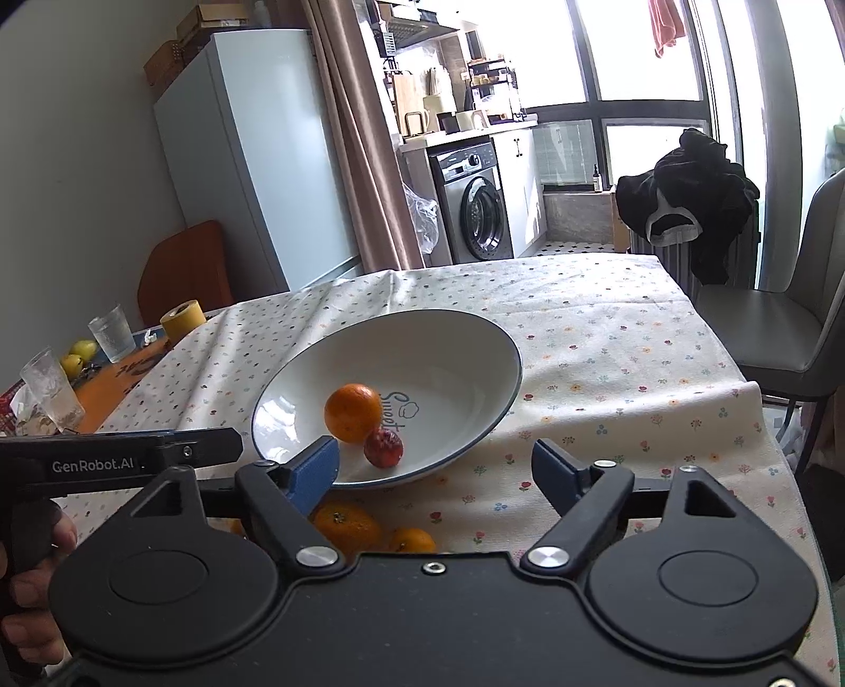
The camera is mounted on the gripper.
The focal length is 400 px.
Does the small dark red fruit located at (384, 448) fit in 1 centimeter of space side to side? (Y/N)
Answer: N
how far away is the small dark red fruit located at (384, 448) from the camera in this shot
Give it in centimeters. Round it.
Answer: Estimated at 25 centimeters.
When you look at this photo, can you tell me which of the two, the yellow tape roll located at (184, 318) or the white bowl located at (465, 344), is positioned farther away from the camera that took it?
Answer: The yellow tape roll is deeper.
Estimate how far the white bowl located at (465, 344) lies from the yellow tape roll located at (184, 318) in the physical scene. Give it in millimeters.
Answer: Around 517 millimeters.
